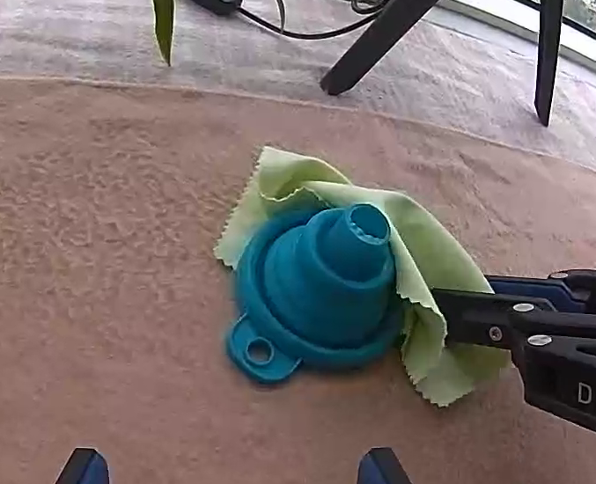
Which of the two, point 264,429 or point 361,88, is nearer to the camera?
point 264,429

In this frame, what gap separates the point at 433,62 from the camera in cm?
34.7

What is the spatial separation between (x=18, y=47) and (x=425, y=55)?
0.253 m

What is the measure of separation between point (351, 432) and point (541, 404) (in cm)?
6.5

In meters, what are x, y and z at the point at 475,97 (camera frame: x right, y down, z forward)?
(0.118, -0.098, 0.338)

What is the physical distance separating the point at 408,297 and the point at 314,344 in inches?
1.36

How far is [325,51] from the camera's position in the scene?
30.8cm

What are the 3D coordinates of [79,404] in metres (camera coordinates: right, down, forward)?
(-0.064, 0.047, 0.145)

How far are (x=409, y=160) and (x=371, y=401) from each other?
13.1 cm

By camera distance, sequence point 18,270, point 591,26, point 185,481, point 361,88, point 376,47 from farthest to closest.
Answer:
1. point 591,26
2. point 361,88
3. point 376,47
4. point 18,270
5. point 185,481

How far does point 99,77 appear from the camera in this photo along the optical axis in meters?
0.237

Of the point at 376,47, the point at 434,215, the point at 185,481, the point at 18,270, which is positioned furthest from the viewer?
the point at 376,47

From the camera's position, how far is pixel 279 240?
0.188 meters

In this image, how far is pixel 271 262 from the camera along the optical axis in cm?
18.2

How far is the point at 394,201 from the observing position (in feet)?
0.629

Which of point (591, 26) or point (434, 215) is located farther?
point (591, 26)

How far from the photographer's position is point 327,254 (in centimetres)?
16.7

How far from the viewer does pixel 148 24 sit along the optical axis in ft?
0.905

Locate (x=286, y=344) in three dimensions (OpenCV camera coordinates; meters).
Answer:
(-0.004, 0.033, 0.173)

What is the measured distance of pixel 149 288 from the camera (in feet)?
0.578

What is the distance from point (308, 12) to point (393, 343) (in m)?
0.236

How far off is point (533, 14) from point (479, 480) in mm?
448
